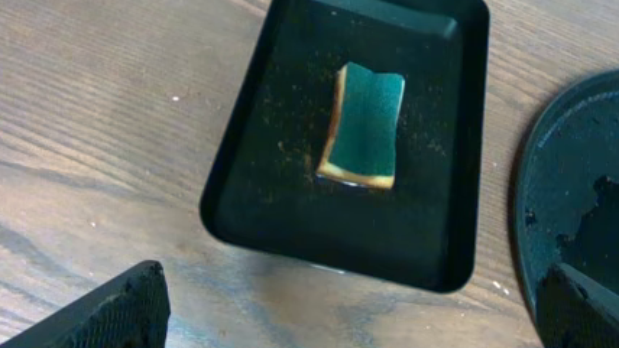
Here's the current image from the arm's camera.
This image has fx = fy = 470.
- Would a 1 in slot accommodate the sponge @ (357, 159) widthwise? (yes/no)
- no
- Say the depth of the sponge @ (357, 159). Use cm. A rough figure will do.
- roughly 34 cm
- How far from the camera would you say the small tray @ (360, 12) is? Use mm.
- roughly 435 mm
